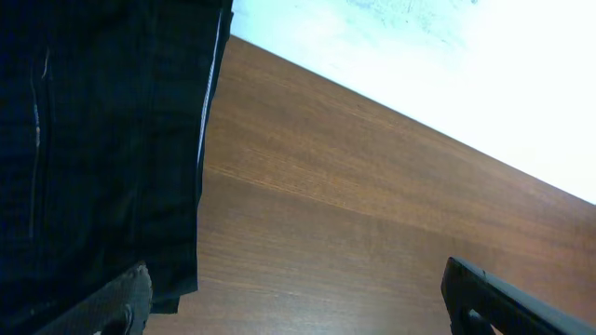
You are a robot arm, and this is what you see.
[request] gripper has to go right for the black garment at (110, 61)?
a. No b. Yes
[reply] a. No
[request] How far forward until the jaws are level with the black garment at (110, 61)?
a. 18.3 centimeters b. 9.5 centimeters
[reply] a. 18.3 centimeters
